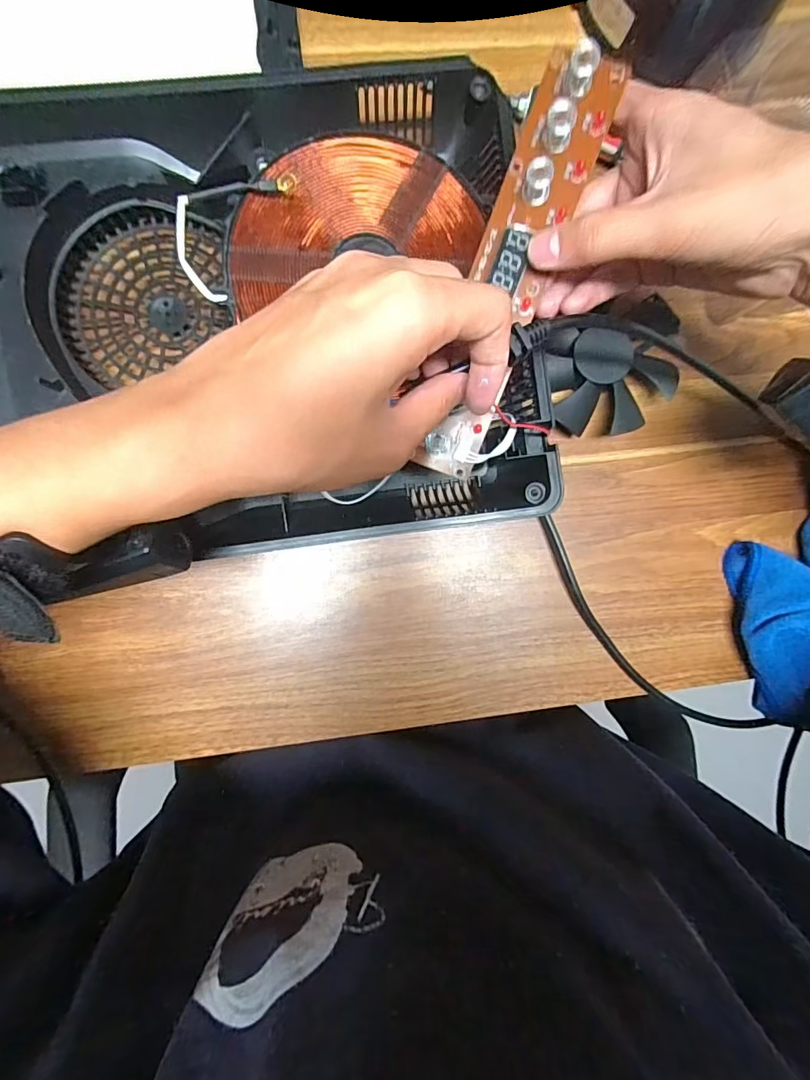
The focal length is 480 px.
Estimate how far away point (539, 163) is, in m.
0.223
